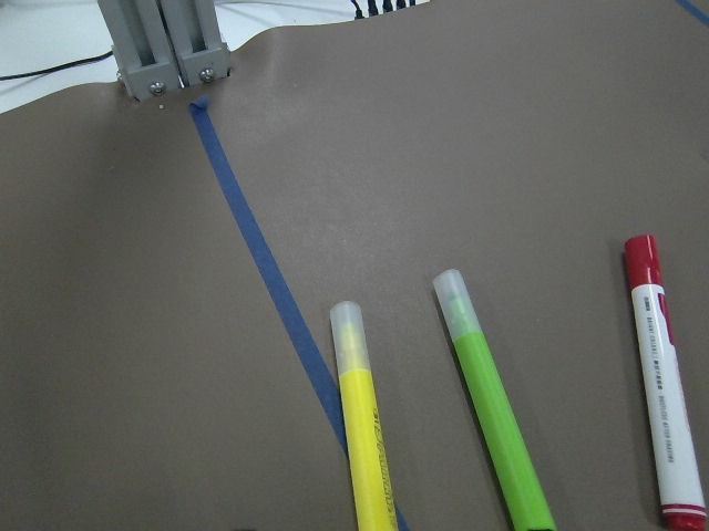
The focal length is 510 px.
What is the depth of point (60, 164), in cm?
31.0
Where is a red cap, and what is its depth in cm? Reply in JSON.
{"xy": [640, 251], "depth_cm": 27.5}
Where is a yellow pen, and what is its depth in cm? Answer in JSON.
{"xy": [368, 467], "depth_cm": 21.6}
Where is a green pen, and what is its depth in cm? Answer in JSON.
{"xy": [527, 508], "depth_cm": 20.7}
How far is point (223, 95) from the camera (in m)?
0.343
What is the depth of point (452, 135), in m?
0.333
